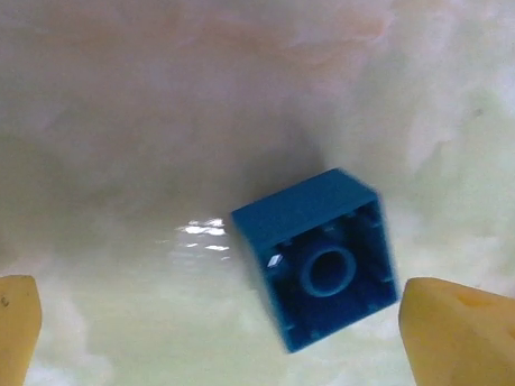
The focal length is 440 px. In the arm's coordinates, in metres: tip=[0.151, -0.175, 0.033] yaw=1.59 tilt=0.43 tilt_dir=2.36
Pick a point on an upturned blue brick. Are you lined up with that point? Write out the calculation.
Upturned blue brick: pixel (321, 258)
Going straight down, the gripper lands at: (193, 230)
Gap right in the picture ≈ 0.029 m
Gap up in the picture ≈ -0.004 m
Picture right, in the arm's axes = (cos(yaw), sin(yaw)) = (cos(1.59), sin(1.59)) = (-0.019, 1.000)
Picture up, in the arm's axes = (-sin(yaw), cos(yaw)) = (-1.000, -0.019)
Move = gap right × picture right + gap up × picture up = 0.029 × (-0.019, 1.000) + (-0.004) × (-1.000, -0.019) = (0.003, 0.029) m
Goal = tip + move = (0.151, -0.175) + (0.003, 0.029) = (0.154, -0.146) m
Distance to move = √(0.003² + 0.029²) = 0.029 m
Lined up (within 0.02 m)? 0.029 ≥ 0.02, so no
